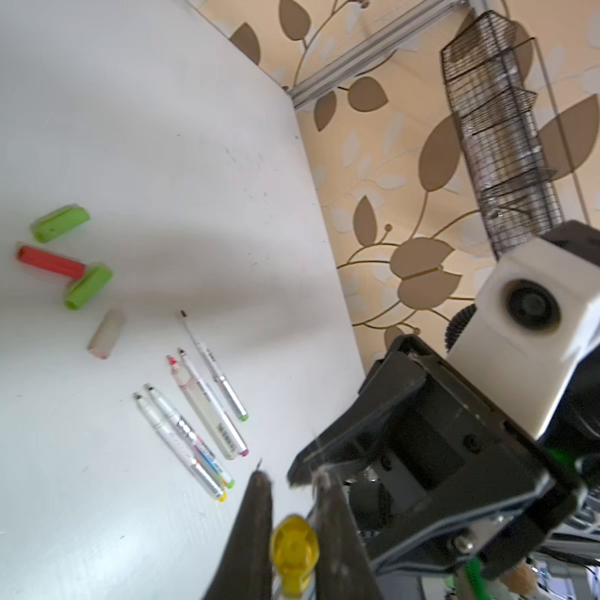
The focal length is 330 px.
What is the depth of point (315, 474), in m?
0.092
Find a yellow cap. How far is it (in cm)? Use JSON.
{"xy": [293, 551], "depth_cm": 7.3}
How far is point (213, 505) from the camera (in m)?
0.309
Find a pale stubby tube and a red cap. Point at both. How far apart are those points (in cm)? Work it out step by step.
Pale stubby tube: at (106, 333), depth ≈ 26.1 cm
Red cap: at (51, 261), depth ≈ 23.4 cm
Difference in the image plane ≈ 5.5 cm
Depth difference = 26.1 - 23.4 = 2.7 cm
Total distance = sqrt(difference in the image plane^2 + depth difference^2) = sqrt(5.5^2 + 2.7^2) = 6.1 cm
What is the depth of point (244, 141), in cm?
52.7
